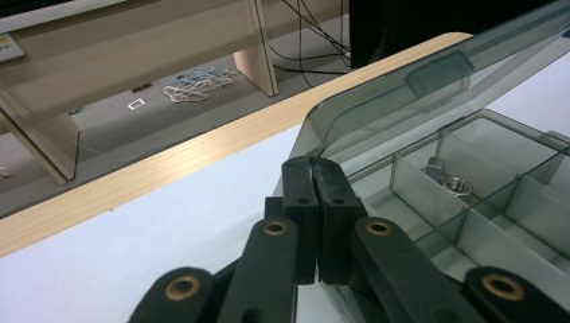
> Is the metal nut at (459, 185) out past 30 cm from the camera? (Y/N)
N
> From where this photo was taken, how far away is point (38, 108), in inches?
Estimated at 50.2 in.
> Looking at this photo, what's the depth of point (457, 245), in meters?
Roughly 0.193 m from the viewpoint.
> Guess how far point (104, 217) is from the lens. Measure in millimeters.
The depth is 284 mm.
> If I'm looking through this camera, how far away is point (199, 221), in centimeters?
It's 26.0 cm away.
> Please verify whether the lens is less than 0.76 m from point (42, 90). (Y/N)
N
